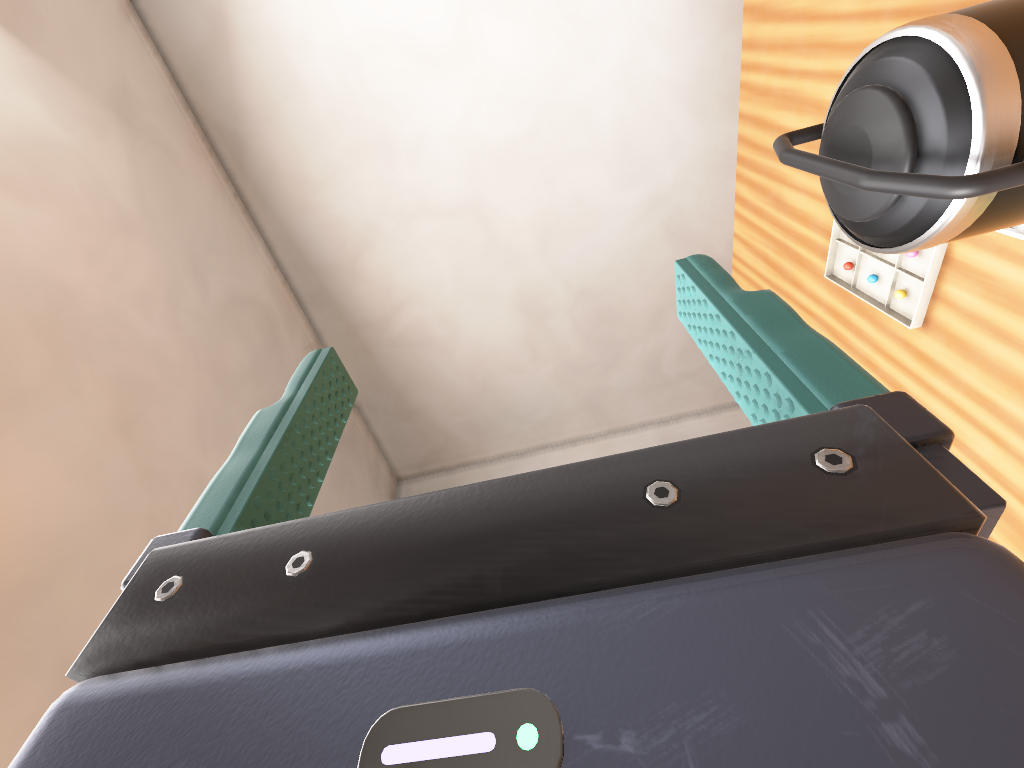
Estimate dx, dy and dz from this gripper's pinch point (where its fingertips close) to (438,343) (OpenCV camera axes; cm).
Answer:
(-43.0, -22.1, 257.0)

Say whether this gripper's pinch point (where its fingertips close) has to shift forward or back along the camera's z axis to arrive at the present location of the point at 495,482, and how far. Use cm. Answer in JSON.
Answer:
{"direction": "back", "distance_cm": 8.4}

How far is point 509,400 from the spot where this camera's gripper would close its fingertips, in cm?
285.1

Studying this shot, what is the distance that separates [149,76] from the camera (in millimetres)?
1780

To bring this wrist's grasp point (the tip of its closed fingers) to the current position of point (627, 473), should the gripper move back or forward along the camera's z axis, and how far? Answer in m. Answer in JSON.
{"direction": "back", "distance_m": 0.089}

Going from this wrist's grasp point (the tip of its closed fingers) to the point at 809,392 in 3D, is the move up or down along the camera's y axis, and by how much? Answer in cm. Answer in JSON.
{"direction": "down", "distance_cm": 1.9}

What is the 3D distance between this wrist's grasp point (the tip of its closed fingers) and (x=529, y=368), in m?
2.72

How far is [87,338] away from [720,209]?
263.5 cm

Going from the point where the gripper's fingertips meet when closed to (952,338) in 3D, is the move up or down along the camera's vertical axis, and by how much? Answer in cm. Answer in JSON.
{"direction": "up", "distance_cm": 5.0}

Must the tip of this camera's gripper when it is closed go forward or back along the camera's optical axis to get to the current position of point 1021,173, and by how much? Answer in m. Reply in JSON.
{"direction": "forward", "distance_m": 0.169}

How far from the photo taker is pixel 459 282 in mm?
2516

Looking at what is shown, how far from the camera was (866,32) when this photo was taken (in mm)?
708

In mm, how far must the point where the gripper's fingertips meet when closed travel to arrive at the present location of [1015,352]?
794

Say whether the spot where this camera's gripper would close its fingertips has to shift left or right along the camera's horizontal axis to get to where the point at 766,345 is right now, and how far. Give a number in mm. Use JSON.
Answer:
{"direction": "right", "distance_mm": 56}

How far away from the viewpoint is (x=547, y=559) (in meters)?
0.06

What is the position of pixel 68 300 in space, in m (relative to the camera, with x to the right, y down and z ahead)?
(-1.207, -0.227, 1.259)

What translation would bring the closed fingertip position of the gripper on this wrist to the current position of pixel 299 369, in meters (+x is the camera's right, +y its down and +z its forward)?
(-0.063, 0.013, -0.008)

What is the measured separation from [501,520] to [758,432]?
37mm

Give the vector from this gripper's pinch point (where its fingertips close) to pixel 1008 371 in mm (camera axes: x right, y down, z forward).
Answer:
(663, 1, 463)

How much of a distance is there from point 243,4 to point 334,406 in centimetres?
243.6
